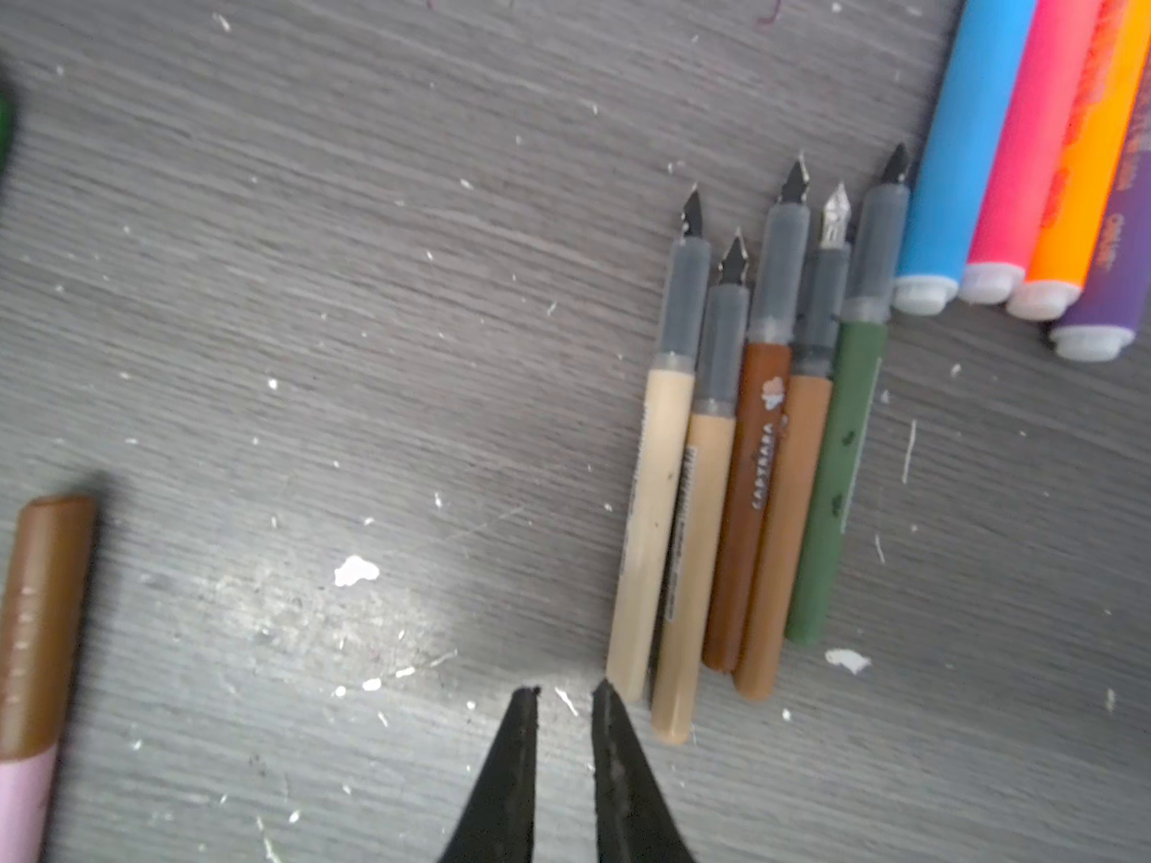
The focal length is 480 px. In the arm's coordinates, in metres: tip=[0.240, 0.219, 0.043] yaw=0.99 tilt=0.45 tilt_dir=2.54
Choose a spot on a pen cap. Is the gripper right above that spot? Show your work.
Pen cap: at (46, 582)
Where the gripper would land: (563, 634)
Offset right in the picture ≈ -0.117 m
Offset up in the picture ≈ 0.019 m
Picture right, in the arm's axes = (cos(yaw), sin(yaw)) = (cos(0.99), sin(0.99)) = (0.549, 0.836)
Picture up, in the arm's axes = (-sin(yaw), cos(yaw)) = (-0.836, 0.549)
Move = offset right · picture right + offset up · picture up = -0.117 · (0.549, 0.836) + 0.019 · (-0.836, 0.549) = (-0.080, -0.087) m
New position = tip + move = (0.240, 0.219) + (-0.080, -0.087) = (0.160, 0.132) m
Distance to move = √((-0.080)² + (-0.087)²) = 0.118 m
Lined up (within 0.02 m)? 0.118 ≥ 0.02, so no
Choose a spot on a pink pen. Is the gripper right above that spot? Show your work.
Pink pen: at (1062, 25)
Where the gripper would land: (563, 634)
Offset right in the picture ≈ 0.121 m
Offset up in the picture ≈ 0.143 m
Picture right, in the arm's axes = (cos(yaw), sin(yaw)) = (cos(0.99), sin(0.99)) = (0.549, 0.836)
Picture up, in the arm's axes = (-sin(yaw), cos(yaw)) = (-0.836, 0.549)
Move = offset right · picture right + offset up · picture up = 0.121 · (0.549, 0.836) + 0.143 · (-0.836, 0.549) = (-0.053, 0.180) m
New position = tip + move = (0.240, 0.219) + (-0.053, 0.180) = (0.187, 0.399) m
Distance to move = √((-0.053)² + 0.180²) = 0.188 m
Lined up (within 0.02 m)? 0.188 ≥ 0.02, so no
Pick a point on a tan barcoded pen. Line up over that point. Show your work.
Tan barcoded pen: at (726, 307)
Where the gripper would land: (563, 634)
Offset right in the picture ≈ 0.041 m
Offset up in the picture ≈ 0.080 m
Picture right, in the arm's axes = (cos(yaw), sin(yaw)) = (cos(0.99), sin(0.99)) = (0.549, 0.836)
Picture up, in the arm's axes = (-sin(yaw), cos(yaw)) = (-0.836, 0.549)
Move = offset right · picture right + offset up · picture up = 0.041 · (0.549, 0.836) + 0.080 · (-0.836, 0.549) = (-0.044, 0.078) m
New position = tip + move = (0.240, 0.219) + (-0.044, 0.078) = (0.196, 0.297) m
Distance to move = √((-0.044)² + 0.078²) = 0.090 m
Lined up before the move (within 0.02 m)? 0.090 ≥ 0.02, so no
